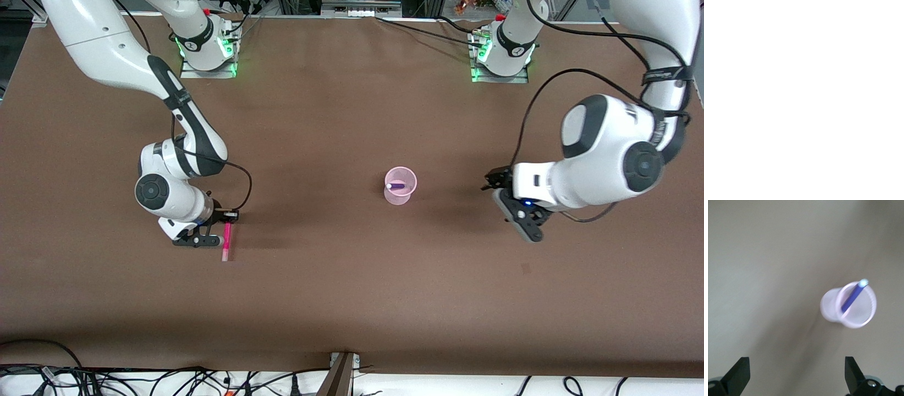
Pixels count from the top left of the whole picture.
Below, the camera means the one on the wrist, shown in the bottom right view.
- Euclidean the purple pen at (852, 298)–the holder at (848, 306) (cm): 2.2
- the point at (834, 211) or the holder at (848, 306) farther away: point at (834, 211)
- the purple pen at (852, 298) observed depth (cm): 33.7
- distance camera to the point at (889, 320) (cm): 46.2
